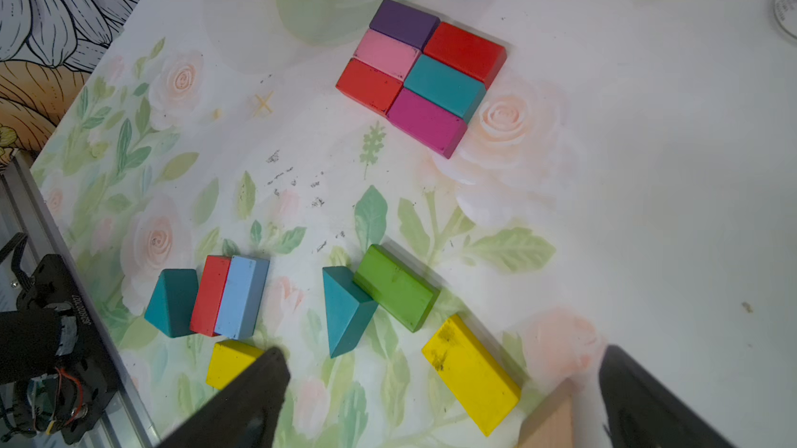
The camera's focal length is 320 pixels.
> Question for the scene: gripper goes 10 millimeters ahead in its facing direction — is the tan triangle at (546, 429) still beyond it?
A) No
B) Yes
B
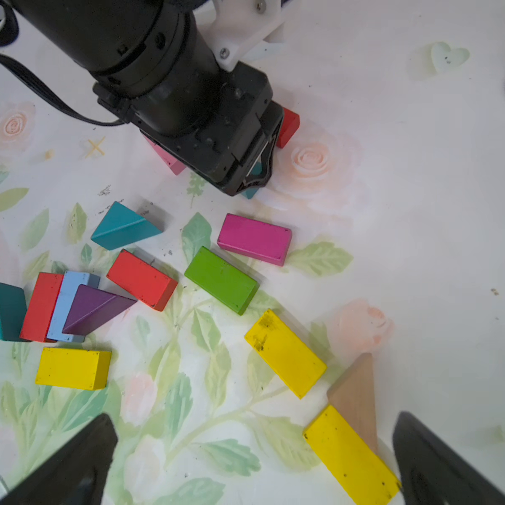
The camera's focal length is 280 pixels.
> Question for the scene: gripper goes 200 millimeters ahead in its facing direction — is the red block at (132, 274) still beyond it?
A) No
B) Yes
A
